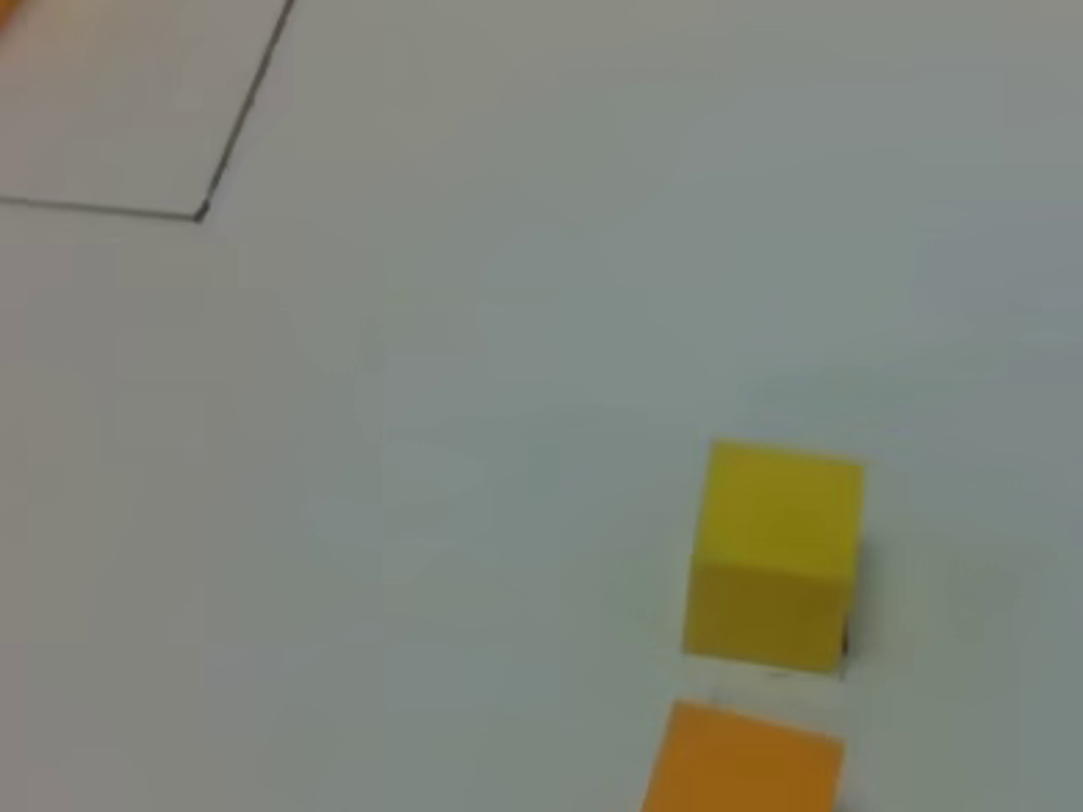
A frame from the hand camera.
Operator: Could you tell me the width of the yellow cube? Reply in plain English.
Robot: In reality, the yellow cube is 4.1cm wide.
Operator: camera to the yellow cube distance pls
Reply in plain English.
Robot: The image puts the yellow cube at a depth of 41.1cm.
